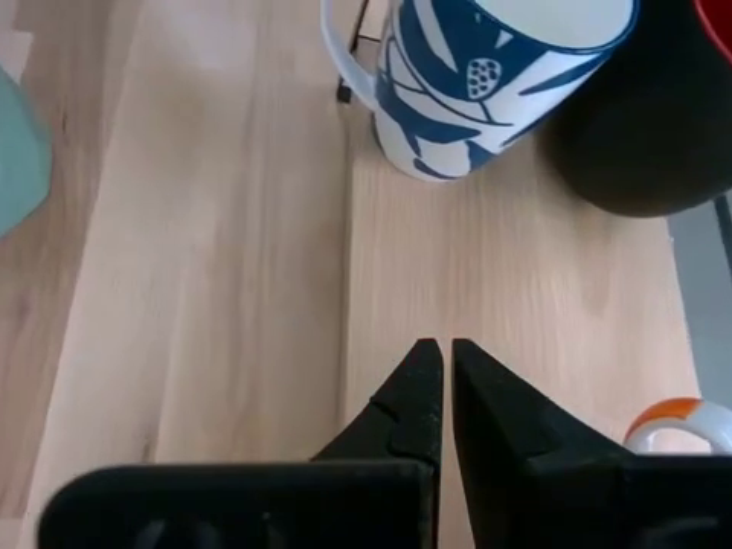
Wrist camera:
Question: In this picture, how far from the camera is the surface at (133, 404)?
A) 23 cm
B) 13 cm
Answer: A) 23 cm

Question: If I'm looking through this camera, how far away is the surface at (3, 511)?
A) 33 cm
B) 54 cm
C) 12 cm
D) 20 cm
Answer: D) 20 cm

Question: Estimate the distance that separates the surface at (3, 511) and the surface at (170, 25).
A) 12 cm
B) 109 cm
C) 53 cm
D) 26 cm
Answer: D) 26 cm

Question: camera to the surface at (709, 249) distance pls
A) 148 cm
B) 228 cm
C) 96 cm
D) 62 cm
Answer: A) 148 cm

